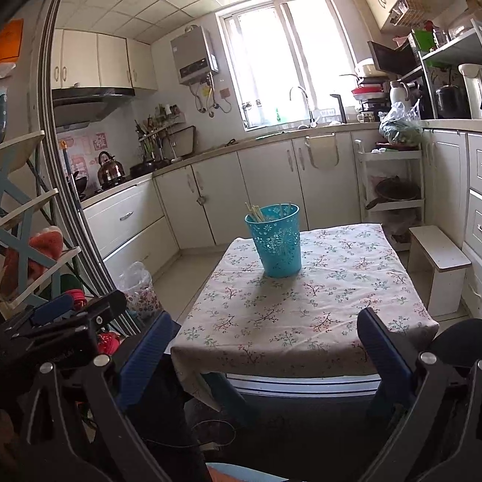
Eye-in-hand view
Operator: Compute the real length of the teal basket. In inches, please. Just the number.
Robot: 7.7
Operator: would the teal basket be more than 6 inches across
Reply YES or NO.
Robot: NO
Operator: Quick one: depth of the white step stool in inches? Just the number.
Robot: 27.2
